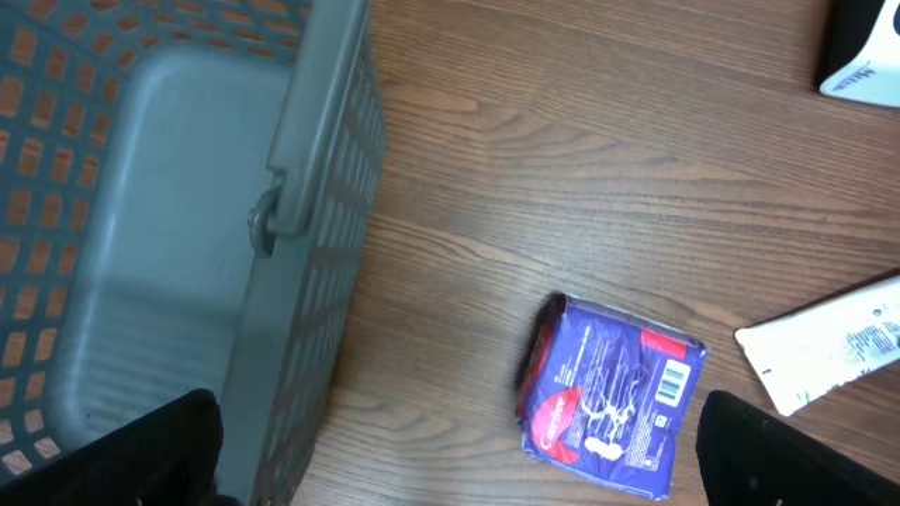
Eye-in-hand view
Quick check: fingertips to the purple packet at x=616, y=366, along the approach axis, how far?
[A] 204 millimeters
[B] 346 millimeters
[A] 204 millimeters
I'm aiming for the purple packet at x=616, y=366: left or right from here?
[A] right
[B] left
[A] right
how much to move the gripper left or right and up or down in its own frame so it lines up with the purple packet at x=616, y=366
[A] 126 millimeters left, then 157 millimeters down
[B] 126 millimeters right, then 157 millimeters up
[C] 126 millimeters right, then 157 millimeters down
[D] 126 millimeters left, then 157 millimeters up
[C] 126 millimeters right, then 157 millimeters down
